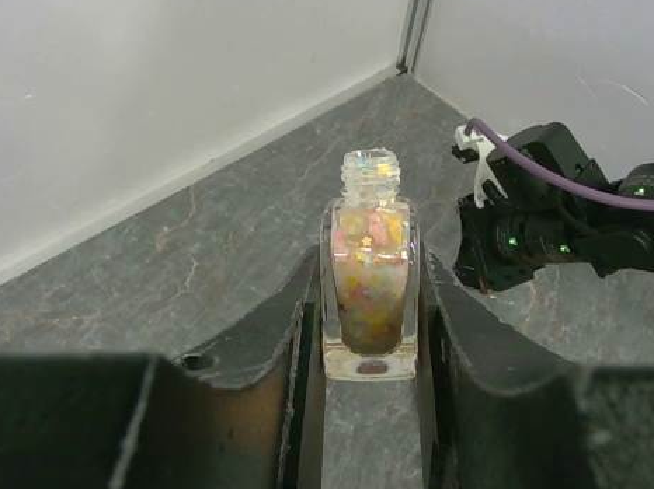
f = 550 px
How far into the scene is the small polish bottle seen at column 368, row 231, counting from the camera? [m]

Approximately 0.111 metres

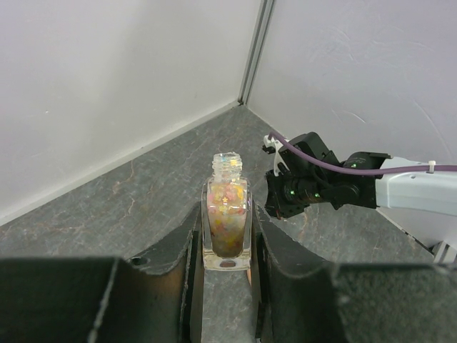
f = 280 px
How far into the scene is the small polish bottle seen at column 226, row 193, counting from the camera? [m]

Approximately 0.112 metres

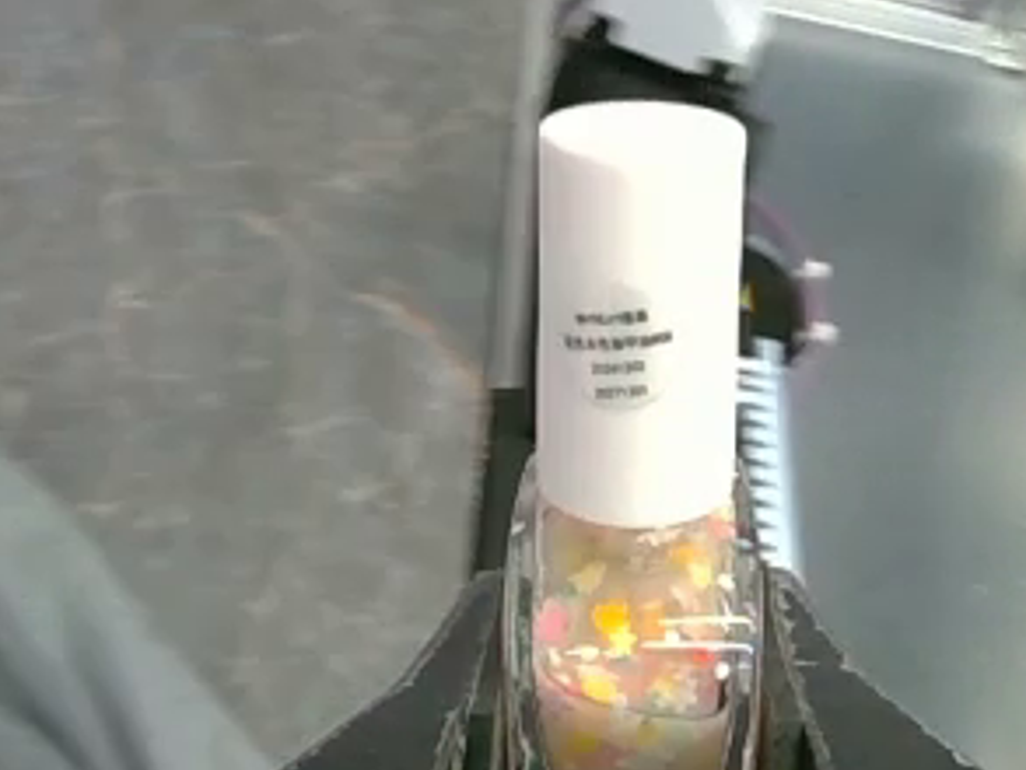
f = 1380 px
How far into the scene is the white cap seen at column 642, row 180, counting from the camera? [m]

Approximately 0.095 metres

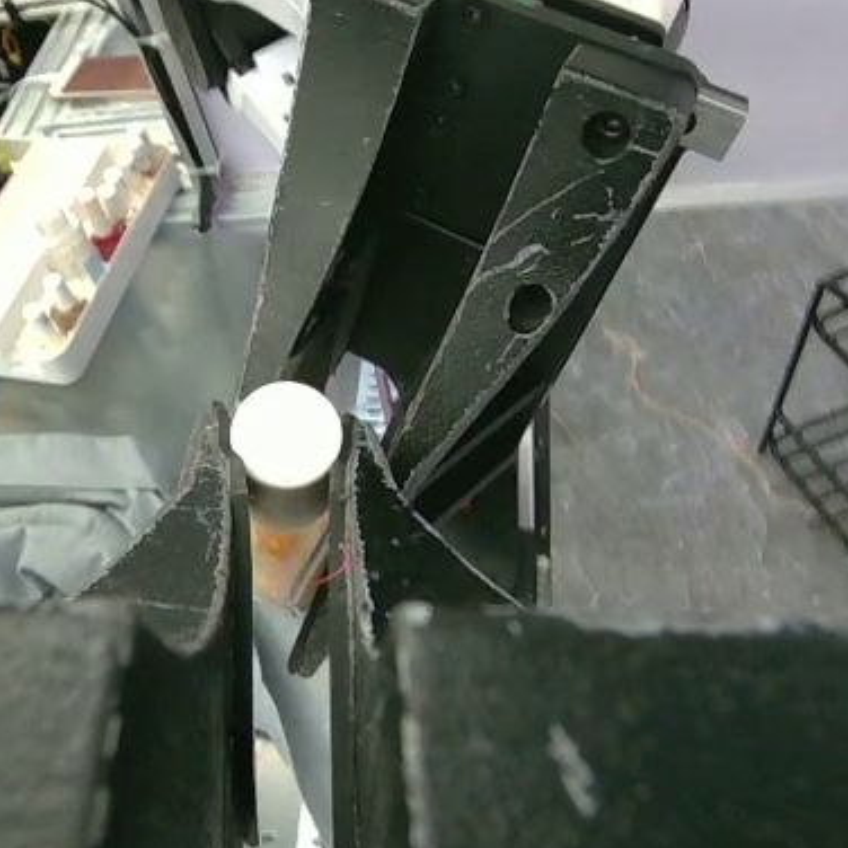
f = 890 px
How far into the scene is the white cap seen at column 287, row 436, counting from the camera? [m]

Approximately 0.126 metres

